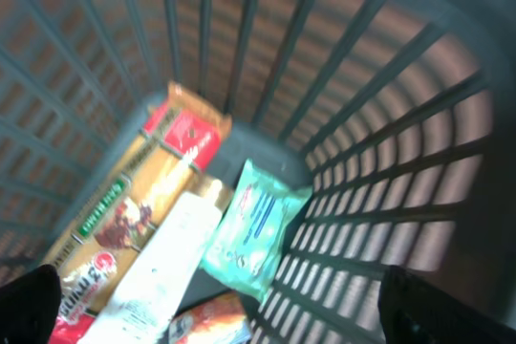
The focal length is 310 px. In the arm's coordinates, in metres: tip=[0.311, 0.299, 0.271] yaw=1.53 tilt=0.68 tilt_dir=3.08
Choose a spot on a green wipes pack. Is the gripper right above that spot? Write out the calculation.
Green wipes pack: at (242, 258)
Going straight down, the gripper lands at: (208, 254)
Offset right in the picture ~ 0.035 m
Offset up in the picture ~ -0.004 m
Picture right, in the arm's axes = (cos(yaw), sin(yaw)) = (cos(1.53), sin(1.53)) = (0.041, 0.999)
Picture up, in the arm's axes = (-sin(yaw), cos(yaw)) = (-0.999, 0.041)
Move = offset right * picture right + offset up * picture up = 0.035 * (0.041, 0.999) + (-0.004) * (-0.999, 0.041) = (0.005, 0.035) m
New position = tip + move = (0.311, 0.299) + (0.005, 0.035) = (0.316, 0.334) m
Distance to move = sqrt(0.005**2 + 0.035**2) = 0.035 m
Lined up (within 0.02 m)? 0.035 >= 0.02, so no
